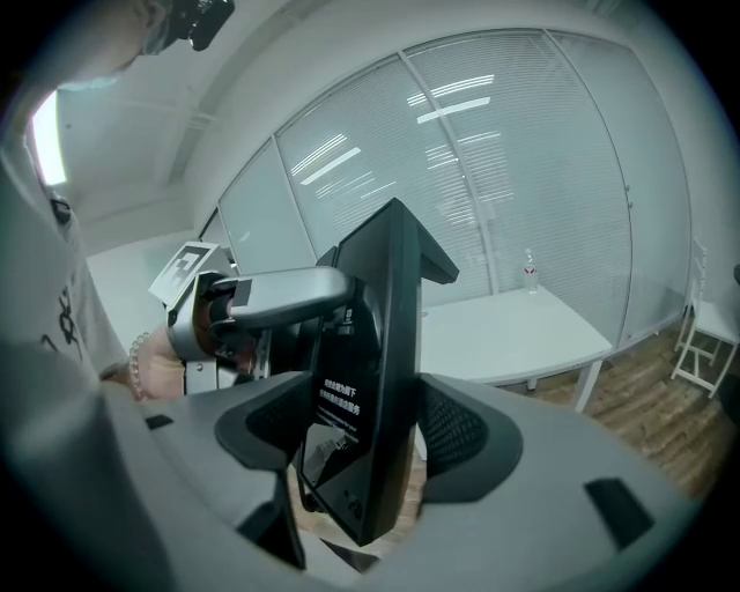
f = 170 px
The table at pixel (x=509, y=334): less than 1 metre from camera? -> Yes
How far does the camera sit from pixel (x=263, y=170) (meters)? -> 1.178 metres
Can you tell how far pixel (x=430, y=195) is from the camera (meters)? -> 0.886 metres
how far away is pixel (x=282, y=157) from the camera in this shot
Answer in meters. -> 1.076 metres
Let me check the distance from pixel (x=430, y=195) to the table at pixel (x=509, y=334). Answer in meters. -> 0.810 metres
please estimate depth for pixel (x=324, y=132)
Answer in meters. -> 0.916 metres
Straight-line distance, pixel (x=282, y=157) to pixel (x=263, y=170) (meters)? -> 0.259 metres
How far away does pixel (x=488, y=261) sit from the point where this was shot (meters)? -> 0.864 metres
